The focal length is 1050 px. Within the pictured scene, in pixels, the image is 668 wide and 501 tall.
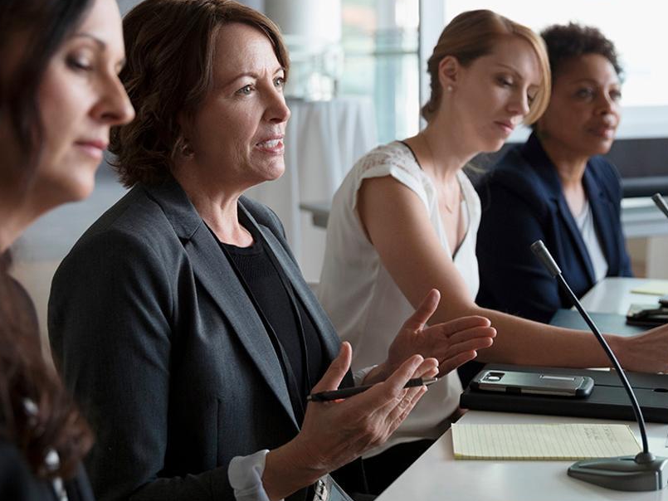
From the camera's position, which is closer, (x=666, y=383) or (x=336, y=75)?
(x=666, y=383)

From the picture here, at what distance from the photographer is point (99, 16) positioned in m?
0.87

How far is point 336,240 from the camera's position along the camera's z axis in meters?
2.21

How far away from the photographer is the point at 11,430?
0.80 metres

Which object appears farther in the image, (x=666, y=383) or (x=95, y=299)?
(x=666, y=383)

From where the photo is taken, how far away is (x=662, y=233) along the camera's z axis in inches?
153

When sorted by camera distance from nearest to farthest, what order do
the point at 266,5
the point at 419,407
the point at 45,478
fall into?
1. the point at 45,478
2. the point at 419,407
3. the point at 266,5

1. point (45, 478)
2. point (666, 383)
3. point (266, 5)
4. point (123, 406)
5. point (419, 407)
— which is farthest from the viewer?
point (266, 5)

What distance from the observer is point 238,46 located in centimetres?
162

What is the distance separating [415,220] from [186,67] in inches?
25.7

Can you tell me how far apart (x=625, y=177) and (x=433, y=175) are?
2.01 meters

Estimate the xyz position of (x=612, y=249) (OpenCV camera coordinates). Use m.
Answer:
(0.78, 0.00, 2.88)

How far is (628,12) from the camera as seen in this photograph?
13.4 ft

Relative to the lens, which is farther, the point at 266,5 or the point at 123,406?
the point at 266,5

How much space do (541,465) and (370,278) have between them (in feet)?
2.82

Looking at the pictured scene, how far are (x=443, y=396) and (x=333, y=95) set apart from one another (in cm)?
210

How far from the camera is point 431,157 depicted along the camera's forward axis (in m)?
2.33

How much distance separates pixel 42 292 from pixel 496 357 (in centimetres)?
178

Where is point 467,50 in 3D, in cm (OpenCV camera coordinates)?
(31, -46, 238)

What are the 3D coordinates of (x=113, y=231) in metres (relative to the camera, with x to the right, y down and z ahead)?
(-0.30, -0.03, 1.42)

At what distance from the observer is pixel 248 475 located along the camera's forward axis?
1.36m

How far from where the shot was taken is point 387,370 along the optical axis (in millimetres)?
1755

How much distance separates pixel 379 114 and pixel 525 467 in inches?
114
